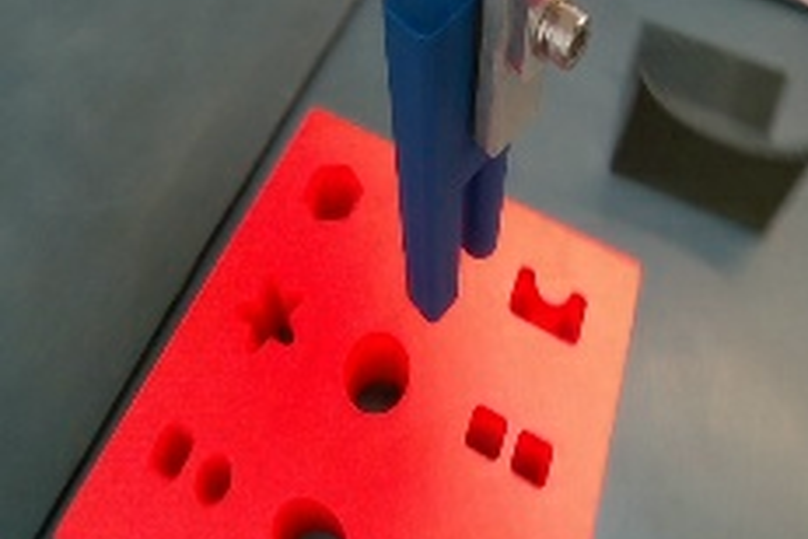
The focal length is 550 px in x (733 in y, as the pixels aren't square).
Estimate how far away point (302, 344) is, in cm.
29.8
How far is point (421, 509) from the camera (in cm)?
26.3
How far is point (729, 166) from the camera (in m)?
0.381
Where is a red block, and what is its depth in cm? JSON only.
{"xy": [309, 456], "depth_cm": 27.2}
